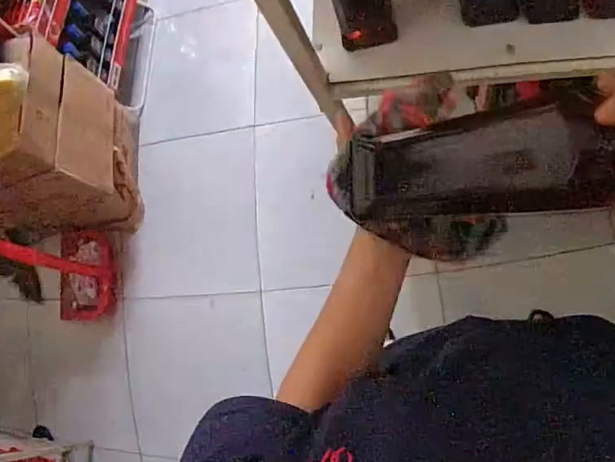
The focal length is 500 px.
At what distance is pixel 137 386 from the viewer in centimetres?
147.7

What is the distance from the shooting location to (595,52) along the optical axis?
1.444 feet

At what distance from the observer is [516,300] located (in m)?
1.229

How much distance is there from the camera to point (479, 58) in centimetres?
47.0

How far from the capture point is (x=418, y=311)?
124.8cm

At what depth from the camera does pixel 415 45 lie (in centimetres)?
48.1

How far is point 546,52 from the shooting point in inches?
17.69

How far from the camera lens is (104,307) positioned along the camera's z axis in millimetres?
1510
